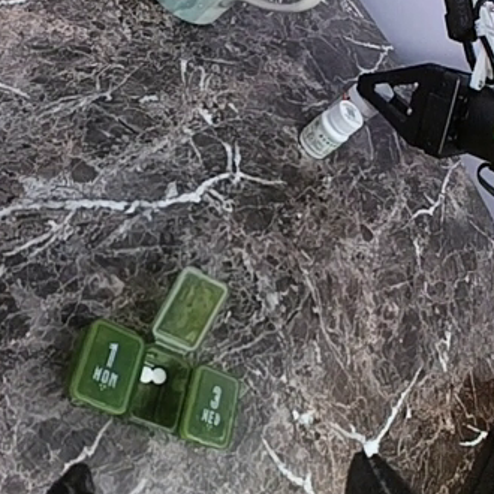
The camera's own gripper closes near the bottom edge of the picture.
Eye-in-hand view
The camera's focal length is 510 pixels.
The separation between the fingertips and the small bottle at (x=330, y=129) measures 33.5 cm.
